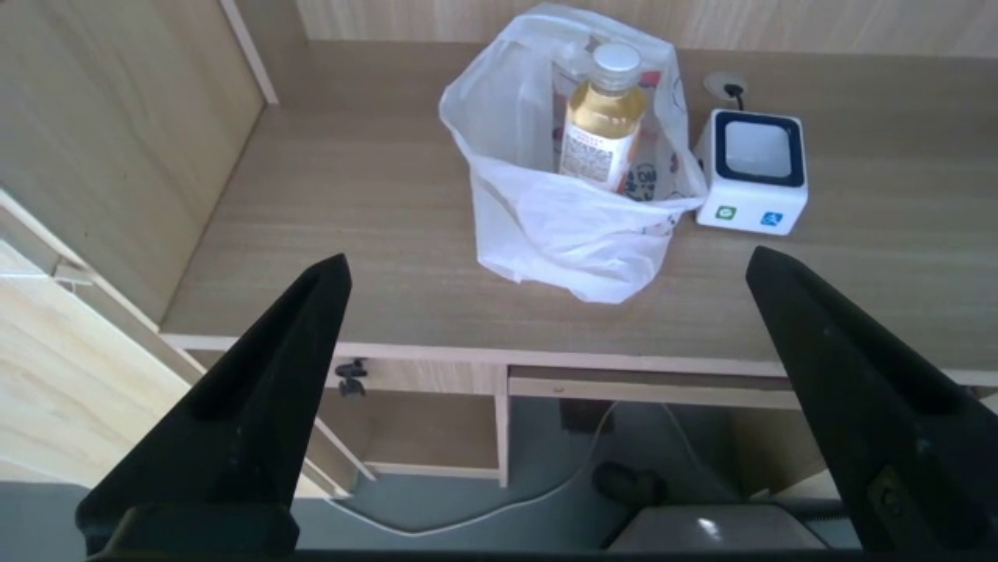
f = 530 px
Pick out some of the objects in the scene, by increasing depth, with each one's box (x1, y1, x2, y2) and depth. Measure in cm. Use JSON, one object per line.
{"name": "bottle with yellow liquid", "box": [558, 44, 647, 192], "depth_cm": 41.0}
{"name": "white plastic bag", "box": [440, 5, 706, 303], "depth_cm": 56.4}

